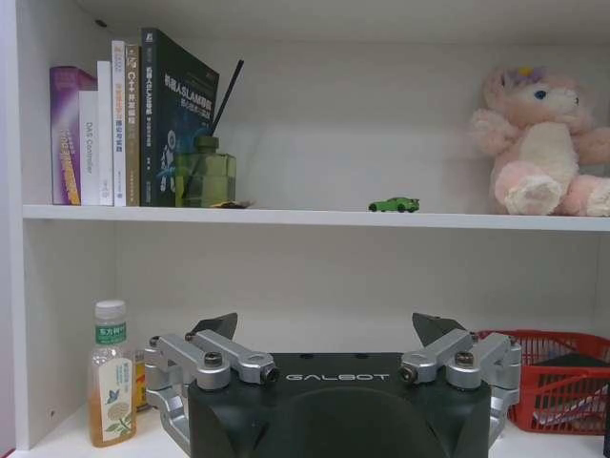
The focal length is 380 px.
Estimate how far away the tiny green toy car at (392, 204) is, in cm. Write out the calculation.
Physical size ≈ 7.7 cm
Endpoints: (370, 204), (418, 204)
Size in pixels = 418 - 370 = 48 px
Depth = focal length · physical size / size in pixels = 380 · 7.7 / 48 = 61.0 cm
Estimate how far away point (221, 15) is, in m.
0.632
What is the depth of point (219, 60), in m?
0.723
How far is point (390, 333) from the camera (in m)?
0.757
